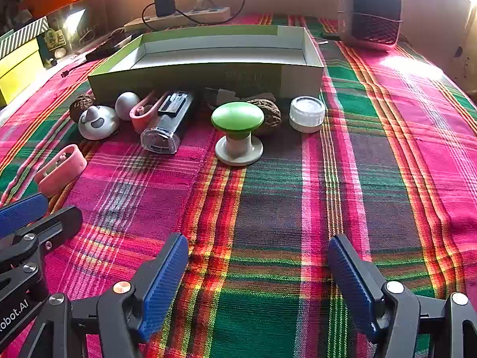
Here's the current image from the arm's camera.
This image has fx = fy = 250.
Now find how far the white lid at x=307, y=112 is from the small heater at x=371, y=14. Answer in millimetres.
Close to 288 millimetres.
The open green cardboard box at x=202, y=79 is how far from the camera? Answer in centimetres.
Roughly 20.8 centimetres.
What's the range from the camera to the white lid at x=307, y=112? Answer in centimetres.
I'd say 17.6 centimetres.
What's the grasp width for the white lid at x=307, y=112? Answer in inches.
roughly 1.1 inches
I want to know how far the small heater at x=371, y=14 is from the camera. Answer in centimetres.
Looks like 30.0 centimetres.
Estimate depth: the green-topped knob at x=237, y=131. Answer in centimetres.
14.3 centimetres or so.
